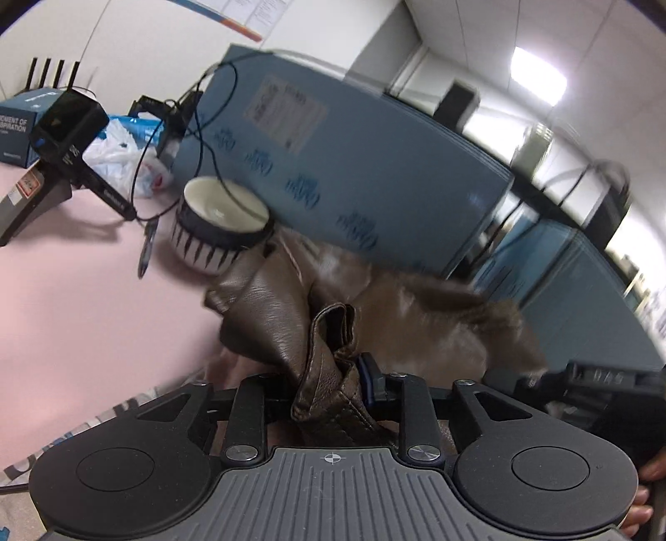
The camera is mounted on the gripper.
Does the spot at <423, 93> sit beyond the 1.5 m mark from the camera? yes
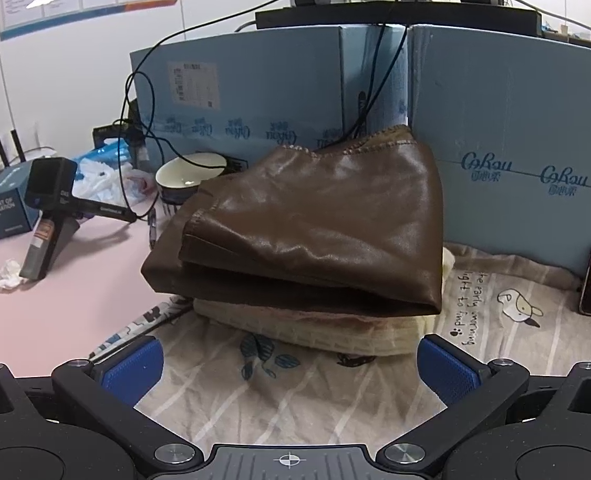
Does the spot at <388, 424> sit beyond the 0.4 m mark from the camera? no
